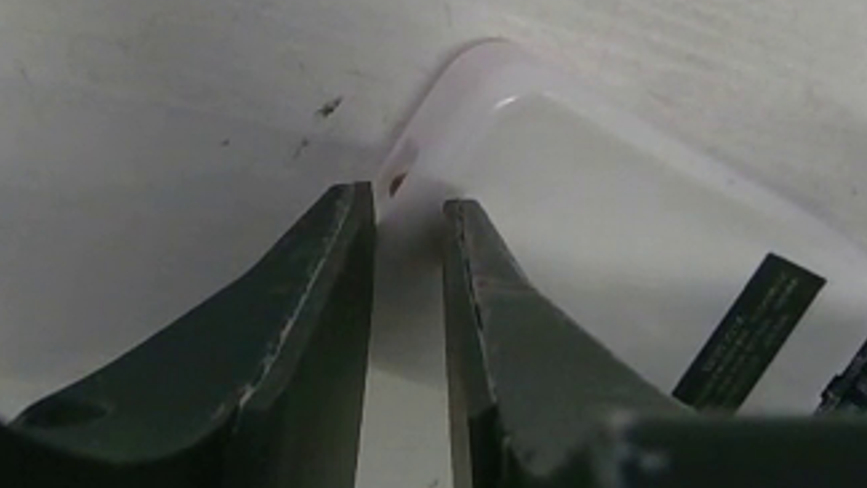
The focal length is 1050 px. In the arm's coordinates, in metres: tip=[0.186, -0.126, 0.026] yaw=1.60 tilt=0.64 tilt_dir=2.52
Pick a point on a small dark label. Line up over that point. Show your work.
Small dark label: pixel (780, 292)
Going straight down, the gripper lands at: (387, 196)
Error right in the picture ≈ 0.068 m
Error up in the picture ≈ -0.028 m
Picture right, in the arm's axes = (cos(yaw), sin(yaw)) = (cos(1.60), sin(1.60)) = (-0.029, 1.000)
Picture up, in the arm's axes = (-sin(yaw), cos(yaw)) = (-1.000, -0.029)
Move = error right × picture right + error up × picture up = 0.068 × (-0.029, 1.000) + (-0.028) × (-1.000, -0.029) = (0.026, 0.069) m
Goal = tip + move = (0.186, -0.126) + (0.026, 0.069) = (0.212, -0.057) m
Distance to move = √(0.026² + 0.069²) = 0.074 m
Lined up already (within 0.02 m)? 0.074 ≥ 0.02, so no
